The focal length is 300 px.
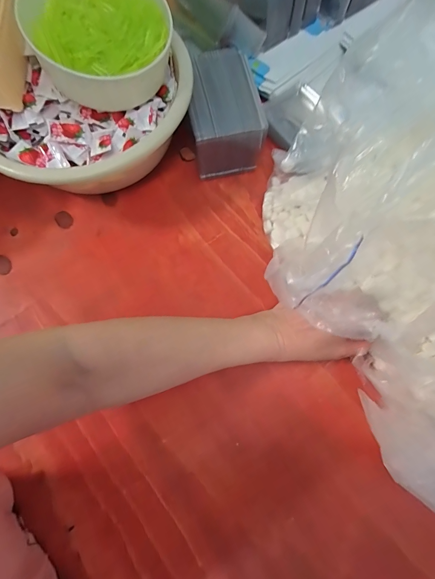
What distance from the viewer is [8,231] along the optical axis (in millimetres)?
416

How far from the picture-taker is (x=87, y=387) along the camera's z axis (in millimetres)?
258

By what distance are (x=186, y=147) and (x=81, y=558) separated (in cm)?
52.2

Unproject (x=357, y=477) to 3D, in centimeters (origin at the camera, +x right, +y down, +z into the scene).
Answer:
(15.2, 20.4, 32.4)

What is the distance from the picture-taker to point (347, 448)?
336mm

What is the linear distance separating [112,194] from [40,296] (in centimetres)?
17.1

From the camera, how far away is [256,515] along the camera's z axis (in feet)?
1.06

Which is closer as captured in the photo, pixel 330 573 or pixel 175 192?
pixel 330 573

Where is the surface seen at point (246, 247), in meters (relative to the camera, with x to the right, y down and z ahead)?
(0.039, -0.058, 0.408)

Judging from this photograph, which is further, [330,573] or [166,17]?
[166,17]

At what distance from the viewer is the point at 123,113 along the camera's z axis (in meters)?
0.38

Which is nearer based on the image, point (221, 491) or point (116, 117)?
point (221, 491)

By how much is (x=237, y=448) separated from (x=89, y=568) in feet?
0.62

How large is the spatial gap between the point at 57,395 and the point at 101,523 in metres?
0.18

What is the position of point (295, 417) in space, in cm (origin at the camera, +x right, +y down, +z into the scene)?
(9.1, 15.0, 34.8)

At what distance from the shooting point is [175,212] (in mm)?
427

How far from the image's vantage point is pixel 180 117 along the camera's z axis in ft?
1.17

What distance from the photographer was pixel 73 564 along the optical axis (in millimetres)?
307

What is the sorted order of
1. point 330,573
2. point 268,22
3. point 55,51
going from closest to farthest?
1. point 330,573
2. point 55,51
3. point 268,22

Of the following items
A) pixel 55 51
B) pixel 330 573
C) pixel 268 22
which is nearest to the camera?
pixel 330 573

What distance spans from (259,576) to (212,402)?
17.2cm

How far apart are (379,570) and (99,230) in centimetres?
50.8

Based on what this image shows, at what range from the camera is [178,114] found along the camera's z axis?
0.35 meters
